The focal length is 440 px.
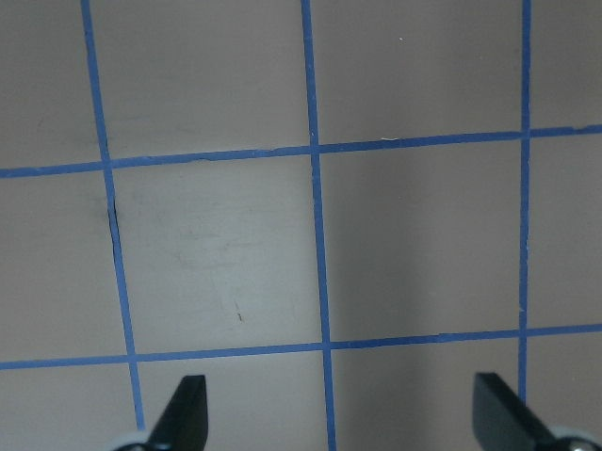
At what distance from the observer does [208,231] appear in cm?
51.2

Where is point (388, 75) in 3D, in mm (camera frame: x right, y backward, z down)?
(97, -483, -167)

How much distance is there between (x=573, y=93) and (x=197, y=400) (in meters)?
0.527

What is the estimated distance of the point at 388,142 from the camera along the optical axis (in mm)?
494

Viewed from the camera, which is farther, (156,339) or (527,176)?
(156,339)

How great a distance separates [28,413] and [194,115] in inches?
16.91

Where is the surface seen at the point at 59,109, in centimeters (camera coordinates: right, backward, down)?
(-27.2, -49.3, -13.1)

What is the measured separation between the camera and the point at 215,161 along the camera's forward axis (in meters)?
0.500

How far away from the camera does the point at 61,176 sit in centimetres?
50.4

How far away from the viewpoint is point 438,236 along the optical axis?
51.0 centimetres

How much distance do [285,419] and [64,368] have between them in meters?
0.282

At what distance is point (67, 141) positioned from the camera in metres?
0.498

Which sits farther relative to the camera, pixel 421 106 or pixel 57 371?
pixel 57 371

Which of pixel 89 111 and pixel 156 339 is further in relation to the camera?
pixel 156 339

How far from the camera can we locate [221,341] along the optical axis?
533 mm

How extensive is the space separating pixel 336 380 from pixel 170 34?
0.448 metres

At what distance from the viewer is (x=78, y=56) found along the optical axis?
484 millimetres

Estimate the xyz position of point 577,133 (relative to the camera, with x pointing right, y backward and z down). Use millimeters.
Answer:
(315, -490, -105)

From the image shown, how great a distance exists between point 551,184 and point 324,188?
0.262 metres

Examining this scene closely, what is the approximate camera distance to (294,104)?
489 millimetres
